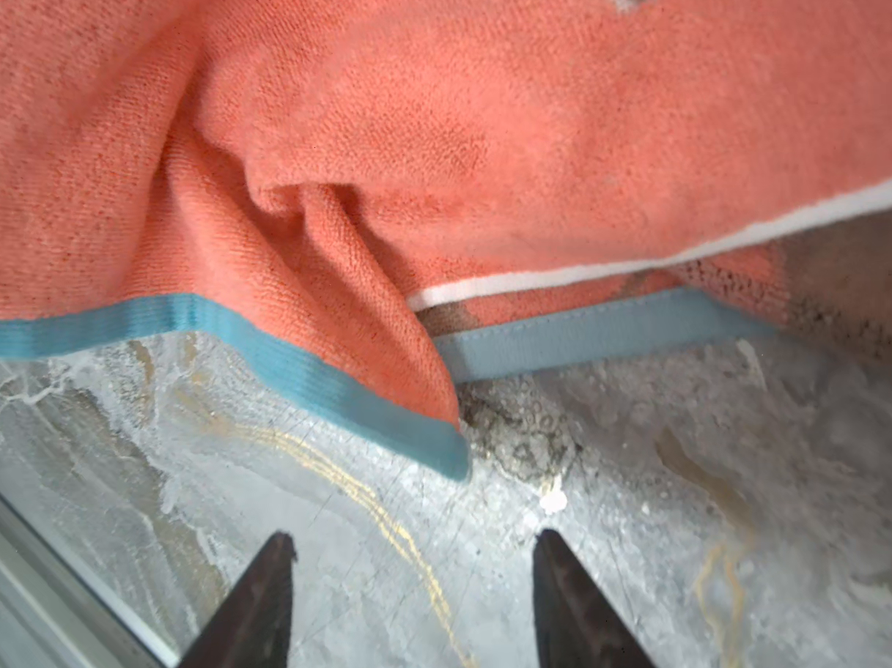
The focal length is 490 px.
In gripper terms, how much left/right and up/down until the tool tip points at the blue hem at x=321, y=389? Answer: 0.023 metres to the left / 0.004 metres up
fingertips to the blue hem at x=321, y=389, forward component along the approach axis only? Answer: 0.043 metres
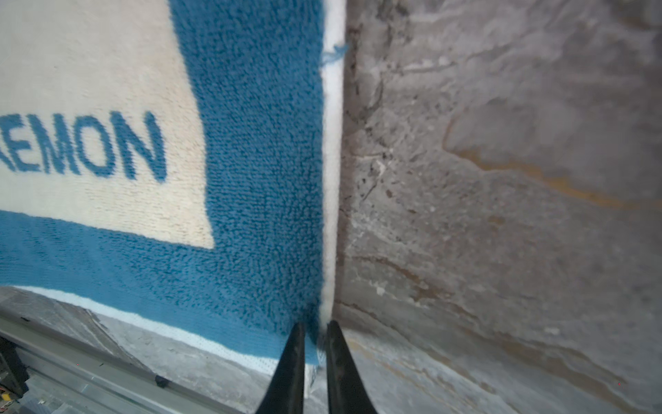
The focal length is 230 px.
In gripper terms, how much left/right and up/down until the tool tip points at the Doraemon towel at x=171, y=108? Answer: 0.049 metres to the left / 0.079 metres up
fingertips to the Doraemon towel, forward component along the approach axis only? Answer: 0.025 metres
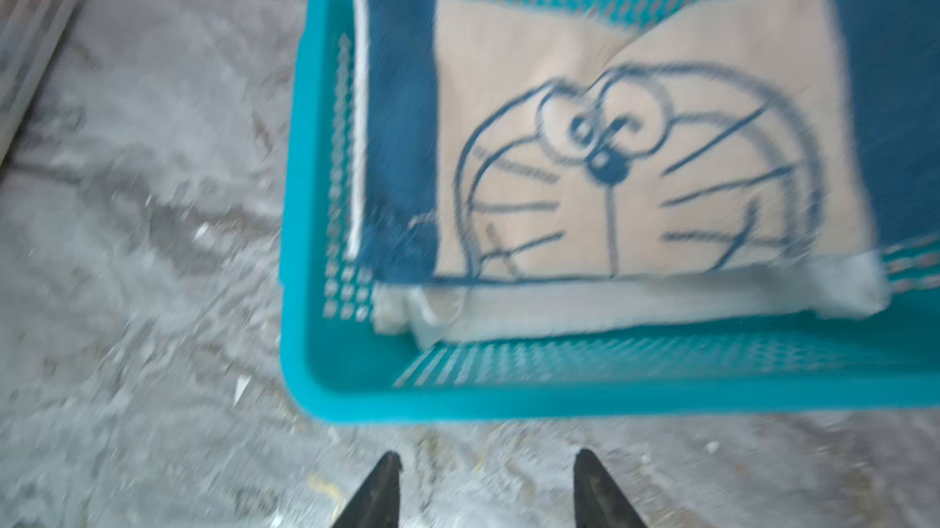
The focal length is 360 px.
In gripper terms, how much left/right and up/down until the tool tip points at the Doraemon towel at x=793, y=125? Answer: 0.177 metres to the right / 0.064 metres up
fingertips to the teal basket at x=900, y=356, forward component along the approach axis only? Answer: 0.080 metres
